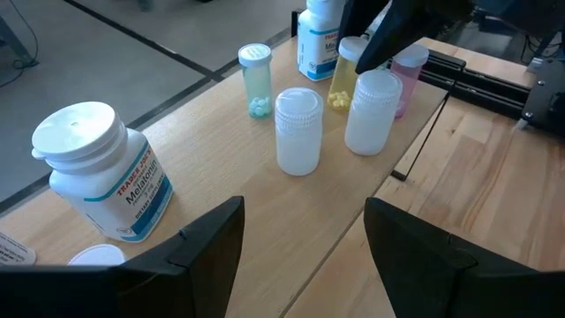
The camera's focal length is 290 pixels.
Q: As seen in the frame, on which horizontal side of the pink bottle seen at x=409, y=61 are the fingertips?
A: Left.
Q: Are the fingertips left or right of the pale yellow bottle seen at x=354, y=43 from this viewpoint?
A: Left.
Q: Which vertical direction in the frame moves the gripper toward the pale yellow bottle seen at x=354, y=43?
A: Up.
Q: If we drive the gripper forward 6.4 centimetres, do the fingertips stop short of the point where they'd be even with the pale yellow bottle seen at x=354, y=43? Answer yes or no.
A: Yes.
